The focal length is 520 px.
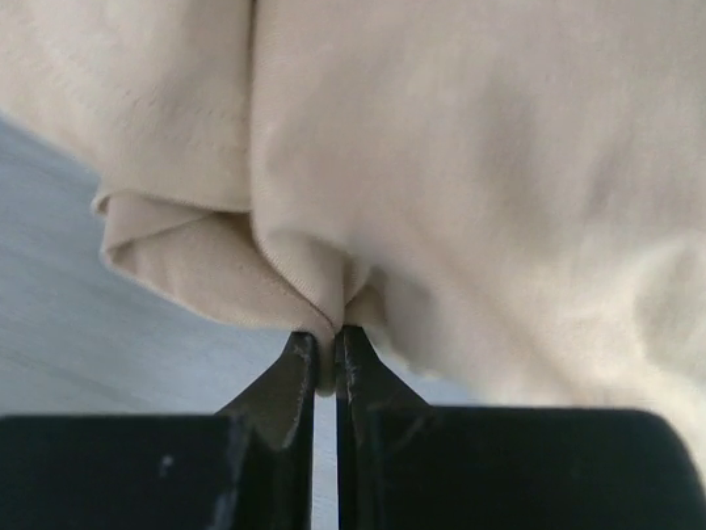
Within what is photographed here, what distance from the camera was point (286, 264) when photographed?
5.48 inches

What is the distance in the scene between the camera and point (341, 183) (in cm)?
13.4

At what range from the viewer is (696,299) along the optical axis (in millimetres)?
150

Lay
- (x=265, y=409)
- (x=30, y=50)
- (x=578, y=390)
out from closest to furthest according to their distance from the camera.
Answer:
(x=265, y=409) < (x=30, y=50) < (x=578, y=390)

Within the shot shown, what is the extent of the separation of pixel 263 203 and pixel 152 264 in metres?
0.04

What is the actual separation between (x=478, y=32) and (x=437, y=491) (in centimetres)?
11.7

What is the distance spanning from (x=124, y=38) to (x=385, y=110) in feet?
0.21

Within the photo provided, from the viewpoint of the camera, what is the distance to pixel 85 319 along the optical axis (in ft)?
0.52

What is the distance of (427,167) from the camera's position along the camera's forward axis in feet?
0.44

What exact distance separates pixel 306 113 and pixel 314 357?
60 mm

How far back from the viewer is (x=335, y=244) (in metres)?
0.14

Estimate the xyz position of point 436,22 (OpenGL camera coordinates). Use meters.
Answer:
(0.020, 0.057, -0.122)

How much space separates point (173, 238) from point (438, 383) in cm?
9.5

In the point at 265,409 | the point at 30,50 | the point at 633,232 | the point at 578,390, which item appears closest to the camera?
the point at 265,409

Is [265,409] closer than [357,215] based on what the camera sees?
Yes

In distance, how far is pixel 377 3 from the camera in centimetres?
11.9

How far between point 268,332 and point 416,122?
0.08m

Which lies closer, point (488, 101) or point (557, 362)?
point (488, 101)

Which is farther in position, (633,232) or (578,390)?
(578,390)

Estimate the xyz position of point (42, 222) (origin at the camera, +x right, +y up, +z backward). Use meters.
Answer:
(-0.088, 0.012, -0.144)

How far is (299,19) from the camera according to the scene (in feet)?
0.40

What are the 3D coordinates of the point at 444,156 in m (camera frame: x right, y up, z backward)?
(0.024, 0.028, -0.134)

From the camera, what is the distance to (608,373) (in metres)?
0.16
